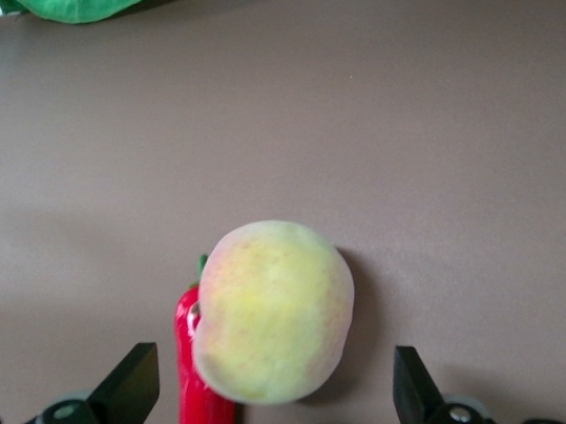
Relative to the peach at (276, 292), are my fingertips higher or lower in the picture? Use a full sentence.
The fingertips are lower in the picture.
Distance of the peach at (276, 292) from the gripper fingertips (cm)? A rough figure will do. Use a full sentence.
The gap between the jaw tips and the peach at (276, 292) is about 3 centimeters.
